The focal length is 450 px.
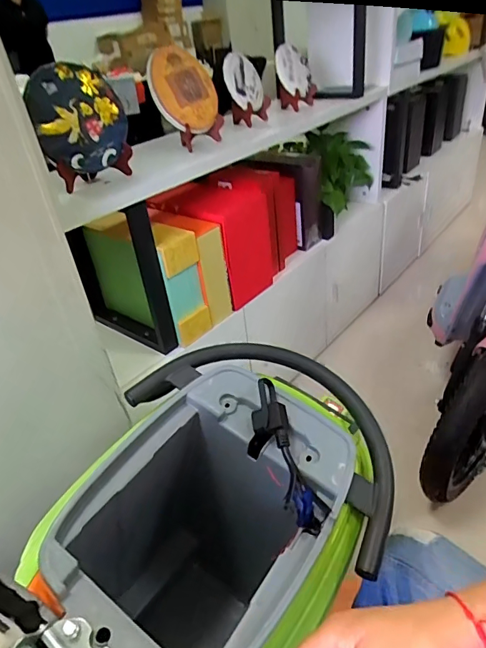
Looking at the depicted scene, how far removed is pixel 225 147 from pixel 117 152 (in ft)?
1.187

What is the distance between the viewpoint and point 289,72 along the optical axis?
1.334 metres

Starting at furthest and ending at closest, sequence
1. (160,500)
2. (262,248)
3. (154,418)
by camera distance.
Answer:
(262,248) → (160,500) → (154,418)

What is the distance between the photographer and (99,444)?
855mm

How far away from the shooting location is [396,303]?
158.2 centimetres

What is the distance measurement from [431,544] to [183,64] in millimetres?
1044

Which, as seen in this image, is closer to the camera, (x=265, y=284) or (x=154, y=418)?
(x=154, y=418)

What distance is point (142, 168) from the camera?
941 millimetres

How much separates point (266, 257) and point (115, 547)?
0.842 m

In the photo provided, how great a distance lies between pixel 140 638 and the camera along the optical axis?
0.365 m

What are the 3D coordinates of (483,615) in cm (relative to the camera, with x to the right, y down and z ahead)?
(15.0, 18.3, 28.2)

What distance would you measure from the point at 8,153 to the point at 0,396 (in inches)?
14.66

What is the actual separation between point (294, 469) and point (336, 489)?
46mm

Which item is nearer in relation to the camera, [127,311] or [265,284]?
[127,311]

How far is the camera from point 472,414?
863 millimetres

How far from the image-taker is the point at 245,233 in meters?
1.172

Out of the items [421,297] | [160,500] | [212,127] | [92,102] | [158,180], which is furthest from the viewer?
[421,297]

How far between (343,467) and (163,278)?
1.969 ft

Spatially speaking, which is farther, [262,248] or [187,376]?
[262,248]

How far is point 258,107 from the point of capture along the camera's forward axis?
124.7cm

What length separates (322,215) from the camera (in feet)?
4.426

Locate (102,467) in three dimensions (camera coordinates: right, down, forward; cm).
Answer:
(-14.0, 14.2, 44.8)

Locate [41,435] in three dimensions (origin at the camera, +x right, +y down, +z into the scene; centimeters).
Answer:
(-35.2, 19.5, 78.8)
